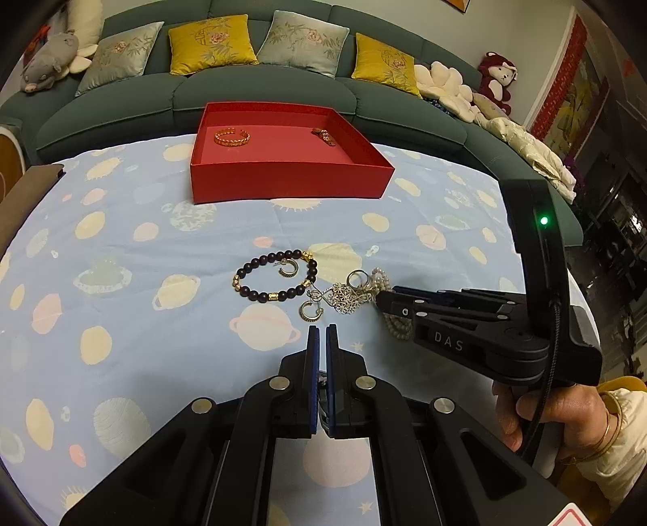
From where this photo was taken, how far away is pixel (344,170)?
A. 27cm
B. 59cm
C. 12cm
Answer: A. 27cm
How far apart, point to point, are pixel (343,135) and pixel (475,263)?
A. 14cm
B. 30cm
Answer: B. 30cm
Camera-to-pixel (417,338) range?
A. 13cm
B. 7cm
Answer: A. 13cm
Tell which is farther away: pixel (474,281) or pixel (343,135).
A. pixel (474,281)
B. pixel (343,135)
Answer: B. pixel (343,135)
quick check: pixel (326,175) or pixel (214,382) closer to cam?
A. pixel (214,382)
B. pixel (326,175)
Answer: A. pixel (214,382)
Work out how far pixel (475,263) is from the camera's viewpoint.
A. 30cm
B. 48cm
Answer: A. 30cm
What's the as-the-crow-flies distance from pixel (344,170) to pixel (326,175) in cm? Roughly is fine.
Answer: 2cm
